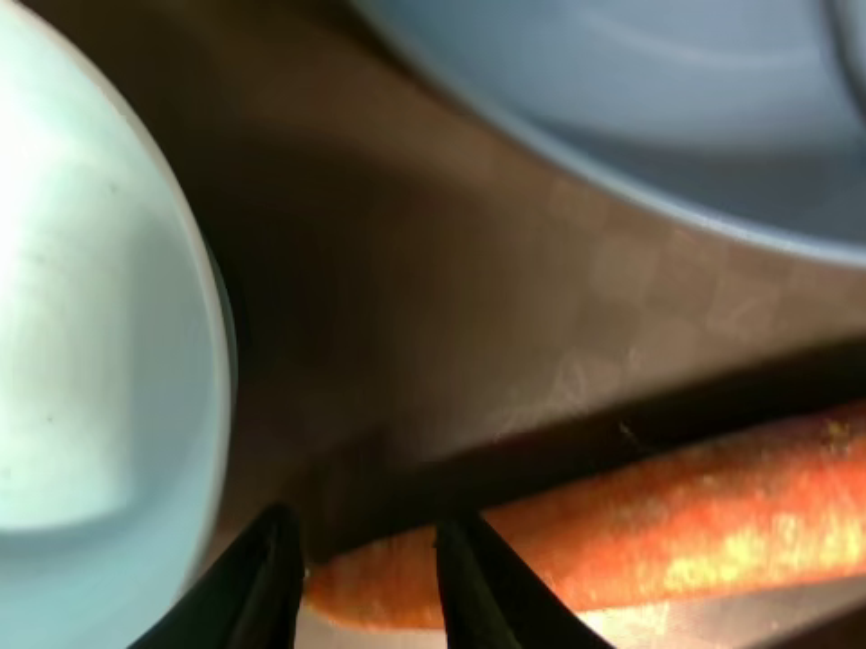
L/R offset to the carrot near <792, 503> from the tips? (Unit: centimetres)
Right by 7.0 cm
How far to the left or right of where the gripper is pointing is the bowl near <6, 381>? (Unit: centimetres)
Left by 7.1 cm
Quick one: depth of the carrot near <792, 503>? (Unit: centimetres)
9.3 cm
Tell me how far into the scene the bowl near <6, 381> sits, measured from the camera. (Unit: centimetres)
11.7 cm
